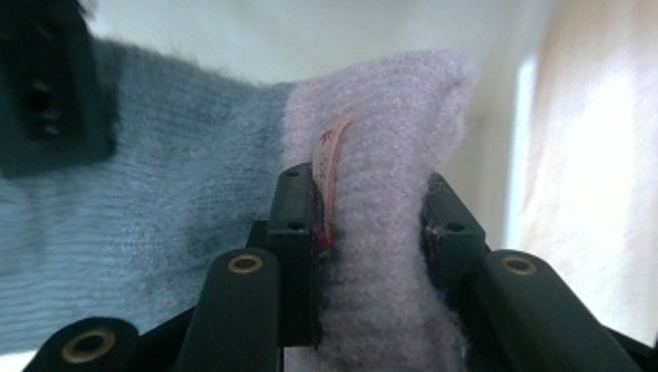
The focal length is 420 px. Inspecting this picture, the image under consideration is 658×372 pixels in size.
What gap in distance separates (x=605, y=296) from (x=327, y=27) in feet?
0.657

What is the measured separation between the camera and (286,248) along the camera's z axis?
0.075 m

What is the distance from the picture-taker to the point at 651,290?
0.184m

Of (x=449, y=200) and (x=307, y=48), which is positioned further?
(x=307, y=48)

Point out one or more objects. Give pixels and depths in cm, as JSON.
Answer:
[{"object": "pale pink cuff", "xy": [382, 148], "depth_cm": 9.1}]

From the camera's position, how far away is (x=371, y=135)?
0.095m

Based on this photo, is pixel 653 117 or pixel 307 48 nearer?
pixel 653 117

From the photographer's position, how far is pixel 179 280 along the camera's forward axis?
117mm

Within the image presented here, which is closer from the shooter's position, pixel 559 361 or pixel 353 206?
pixel 559 361

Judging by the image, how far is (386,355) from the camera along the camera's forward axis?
77mm

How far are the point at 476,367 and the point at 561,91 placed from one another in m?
0.181

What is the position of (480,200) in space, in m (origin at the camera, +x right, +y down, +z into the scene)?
(0.075, 0.007, 0.210)

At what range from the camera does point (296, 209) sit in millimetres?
83

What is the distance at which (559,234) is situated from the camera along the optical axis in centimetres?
19.8

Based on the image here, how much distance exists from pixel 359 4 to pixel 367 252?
20.3cm

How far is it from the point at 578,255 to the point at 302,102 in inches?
5.91

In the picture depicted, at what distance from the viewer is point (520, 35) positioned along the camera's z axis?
0.219 metres

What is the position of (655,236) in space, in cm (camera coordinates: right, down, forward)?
(14.5, 2.3, 18.8)
